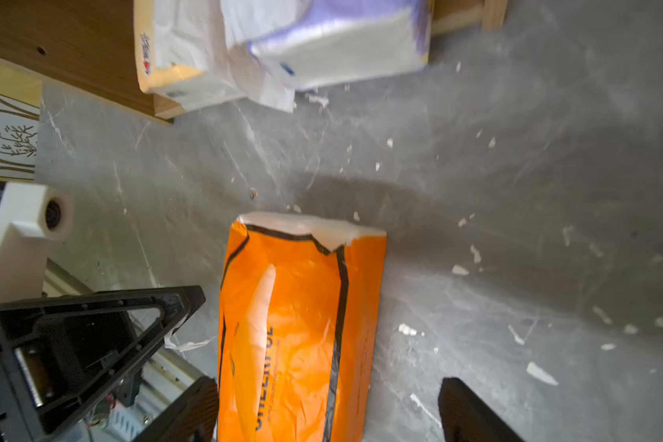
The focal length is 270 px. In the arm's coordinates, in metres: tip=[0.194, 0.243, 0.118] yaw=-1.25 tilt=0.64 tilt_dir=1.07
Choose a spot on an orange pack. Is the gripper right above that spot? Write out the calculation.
Orange pack: at (301, 284)
Spot straight below the gripper: (394, 314)
Gap right in the picture ≈ -0.029 m
Gap up in the picture ≈ 0.029 m
Picture right, in the arm's axes = (cos(yaw), sin(yaw)) = (cos(-1.25), sin(-1.25)) = (0.315, -0.949)
Picture up, in the arm's axes = (-sin(yaw), cos(yaw)) = (0.949, 0.315)
Move = gap right * picture right + gap up * picture up = -0.029 * (0.315, -0.949) + 0.029 * (0.949, 0.315) = (0.018, 0.037) m
Target = tip + move = (0.194, 0.243) + (0.018, 0.037) = (0.212, 0.280) m
Length of the move = sqrt(0.018^2 + 0.037^2) = 0.041 m
Lined up (within 0.02 m)? 0.041 >= 0.02, so no
